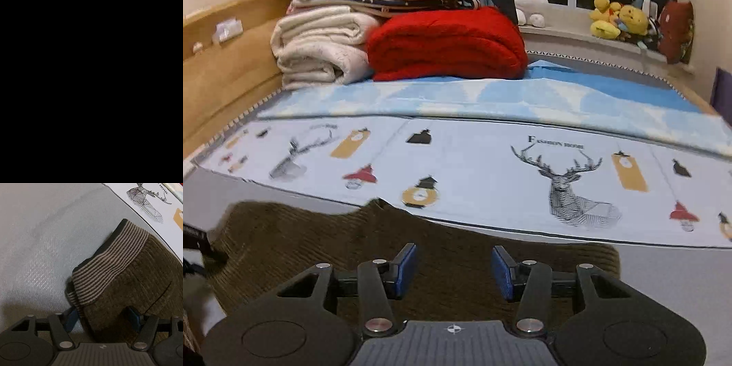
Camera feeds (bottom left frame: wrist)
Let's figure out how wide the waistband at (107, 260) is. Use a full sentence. From the image, the width of the waistband at (107, 260) is estimated at 1.5 inches.
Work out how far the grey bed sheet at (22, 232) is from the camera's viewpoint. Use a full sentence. The grey bed sheet at (22, 232) sits 6.0 inches from the camera.
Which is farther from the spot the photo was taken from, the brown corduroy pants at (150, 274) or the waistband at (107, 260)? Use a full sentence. When the brown corduroy pants at (150, 274) and the waistband at (107, 260) are compared by camera distance, the farther is the brown corduroy pants.
